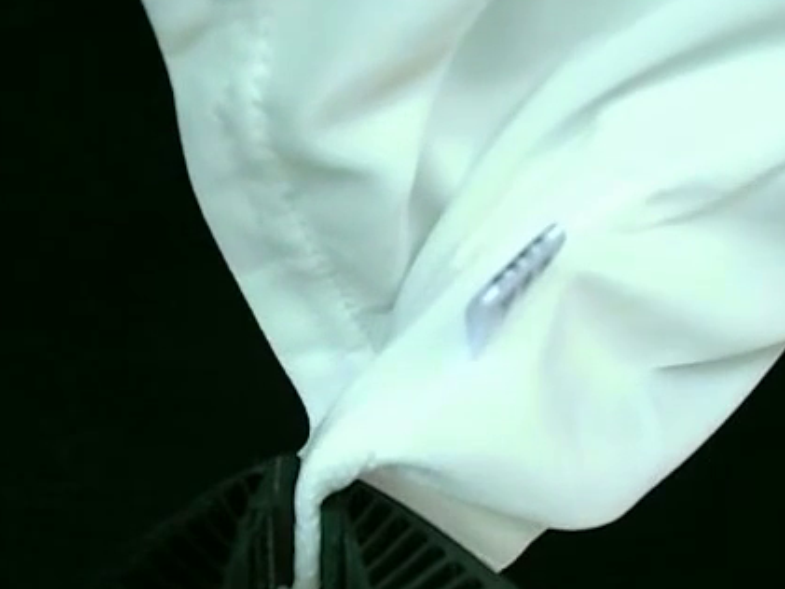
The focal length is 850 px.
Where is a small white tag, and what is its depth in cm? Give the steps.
Location: (502, 289)
Endpoints: (468, 335), (556, 224)
Size in pixels = √((556 - 468)² + (335 - 224)²) = 142 px
Real size ≈ 2.3 cm
Depth = focal length · real size / size in pixels = 850 · 2.3 / 142 = 13.8 cm
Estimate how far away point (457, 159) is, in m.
0.14
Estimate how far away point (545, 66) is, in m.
0.14
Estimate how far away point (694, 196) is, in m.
0.14
